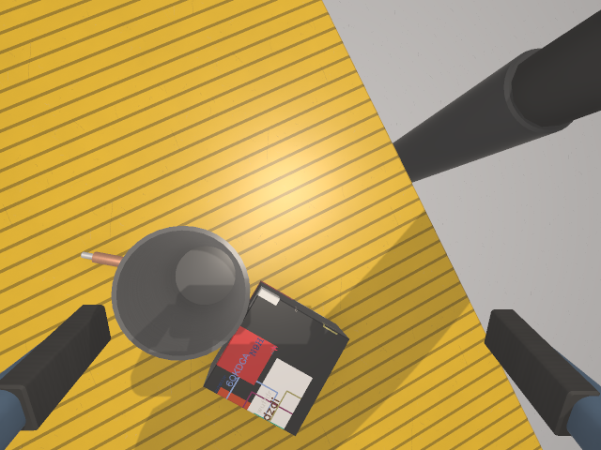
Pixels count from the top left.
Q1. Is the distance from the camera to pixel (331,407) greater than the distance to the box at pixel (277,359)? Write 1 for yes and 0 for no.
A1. 1

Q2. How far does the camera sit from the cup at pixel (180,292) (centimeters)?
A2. Roughly 31.5 centimeters.

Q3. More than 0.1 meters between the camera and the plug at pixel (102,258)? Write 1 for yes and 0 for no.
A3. 1

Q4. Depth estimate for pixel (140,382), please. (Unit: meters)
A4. About 0.312 meters from the camera.

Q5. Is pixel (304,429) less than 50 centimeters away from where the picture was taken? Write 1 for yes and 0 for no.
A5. 1

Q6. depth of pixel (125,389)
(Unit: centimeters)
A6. Looks like 31.1 centimeters.

